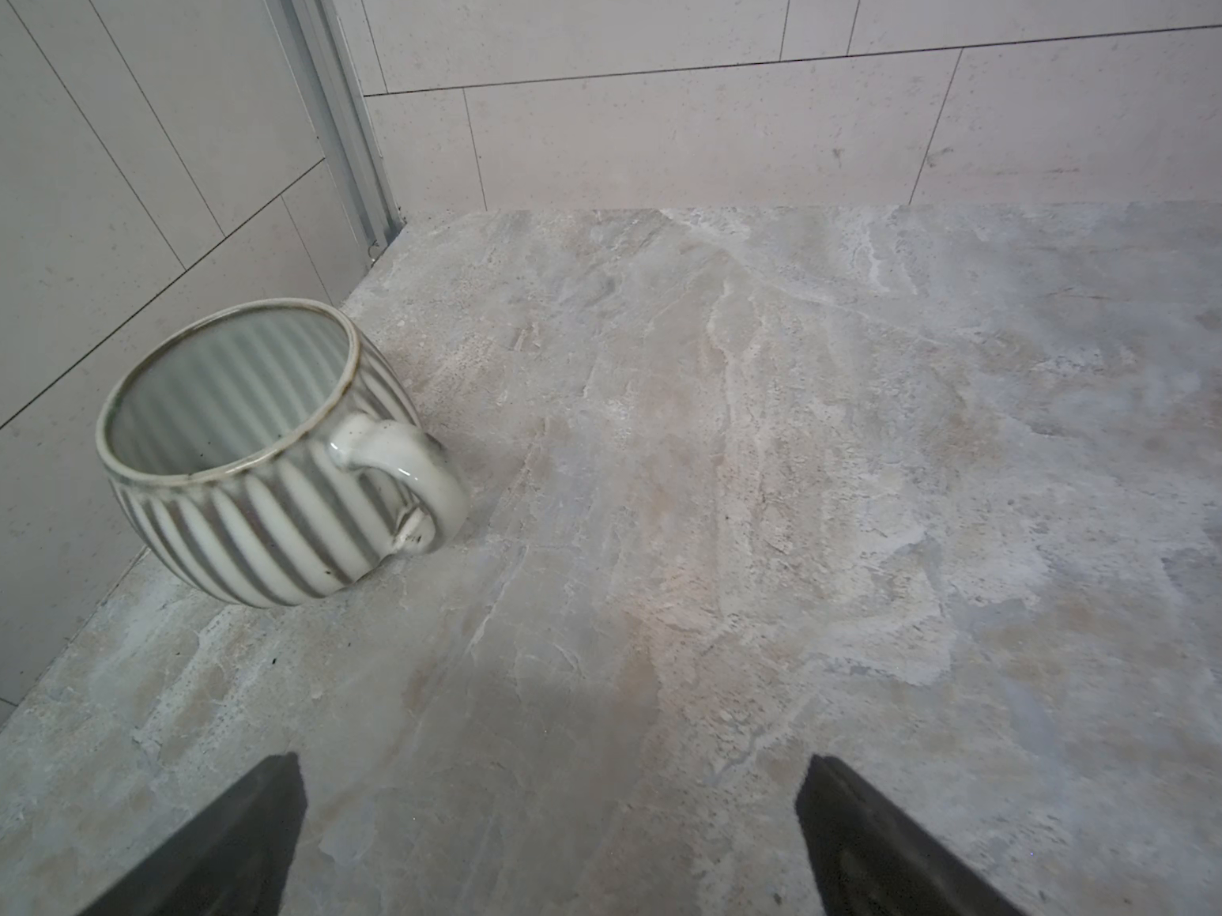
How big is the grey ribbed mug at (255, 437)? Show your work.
Real size ≈ 10.8 cm
Endpoints: (184, 328), (350, 582)
Apparent size = √((350 − 184)² + (582 − 328)²) = 303 px
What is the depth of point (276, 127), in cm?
36.3
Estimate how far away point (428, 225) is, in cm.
41.0
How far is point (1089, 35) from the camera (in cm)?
28.5
